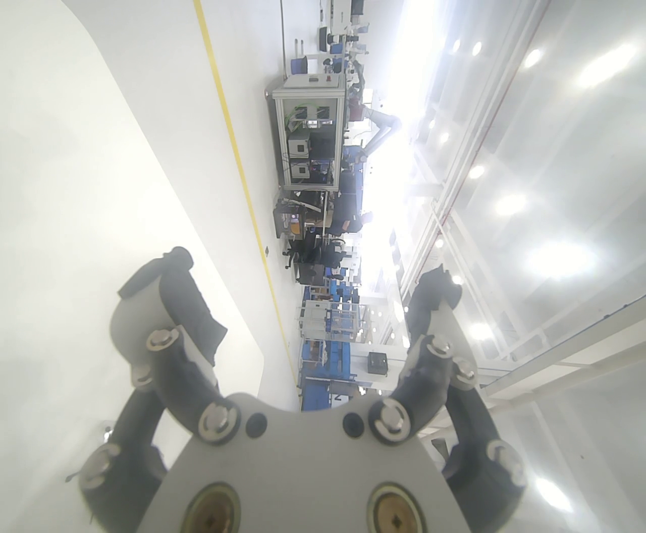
> Depth of the spot at pixel x=557, y=85 from the viewer? Answer in a sentence.
The distance from the camera to the spot at pixel x=557, y=85 is 3.65 m.
> Measure the spot at pixel x=575, y=450 to the spot at pixel x=557, y=85, straight line. Answer in a sentence.
The real-world distance between the spot at pixel x=575, y=450 and the spot at pixel x=557, y=85 is approximately 5.69 m.
> Which of these is closer to the viewer: the spot at pixel x=423, y=400 or the spot at pixel x=556, y=228? Answer in a sentence.
Weighing the spot at pixel x=423, y=400 against the spot at pixel x=556, y=228 for camera distance, the nearer is the spot at pixel x=423, y=400.
> If I'm looking through this camera, how far away is the spot at pixel x=575, y=450? Answer in a sentence.
From the viewpoint of this photo, the spot at pixel x=575, y=450 is 3.36 m away.
> For this image, determine the depth of the spot at pixel x=476, y=404. Answer in a sentence.
The distance between the lens and the spot at pixel x=476, y=404 is 0.08 m.
